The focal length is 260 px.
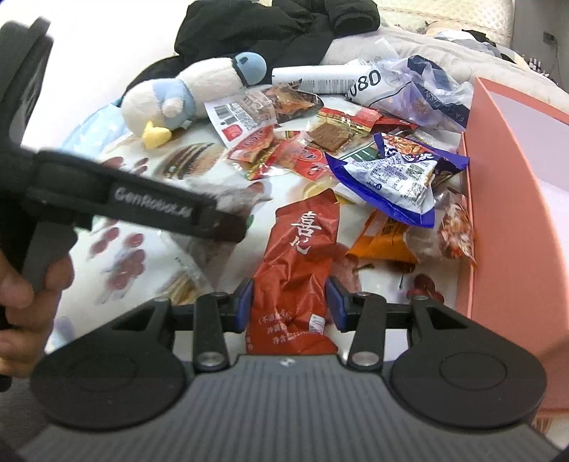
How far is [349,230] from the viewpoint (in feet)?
0.78

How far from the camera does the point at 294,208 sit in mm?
168

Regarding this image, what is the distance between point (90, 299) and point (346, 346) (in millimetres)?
235

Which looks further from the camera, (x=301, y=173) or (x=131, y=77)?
(x=131, y=77)

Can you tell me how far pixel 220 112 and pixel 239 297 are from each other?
378 millimetres

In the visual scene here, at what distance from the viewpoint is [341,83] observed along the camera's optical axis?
1.458ft

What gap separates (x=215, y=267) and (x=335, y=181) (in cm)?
15.8

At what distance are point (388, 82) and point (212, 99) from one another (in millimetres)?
289

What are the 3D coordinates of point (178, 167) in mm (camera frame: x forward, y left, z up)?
(349, 157, 74)

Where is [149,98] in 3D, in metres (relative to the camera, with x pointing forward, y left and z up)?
(0.343, 0.219, 0.191)

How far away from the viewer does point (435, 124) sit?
0.33 metres

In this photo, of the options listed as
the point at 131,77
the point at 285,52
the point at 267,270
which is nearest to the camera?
the point at 267,270

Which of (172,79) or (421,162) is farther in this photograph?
(172,79)

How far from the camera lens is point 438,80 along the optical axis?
0.32 m

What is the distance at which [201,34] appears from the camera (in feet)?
1.74

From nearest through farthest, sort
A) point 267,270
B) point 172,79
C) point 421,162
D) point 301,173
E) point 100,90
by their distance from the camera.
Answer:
point 267,270 → point 421,162 → point 301,173 → point 172,79 → point 100,90

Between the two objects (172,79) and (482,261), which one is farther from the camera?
(172,79)

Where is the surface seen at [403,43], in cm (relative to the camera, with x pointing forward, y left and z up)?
(51.4, -29.3, 44.7)

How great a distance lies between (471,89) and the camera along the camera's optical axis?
0.29 metres

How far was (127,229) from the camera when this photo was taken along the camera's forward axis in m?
0.26

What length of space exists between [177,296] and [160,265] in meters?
0.04

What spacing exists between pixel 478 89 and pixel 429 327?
1.014 feet

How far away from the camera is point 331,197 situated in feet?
0.56
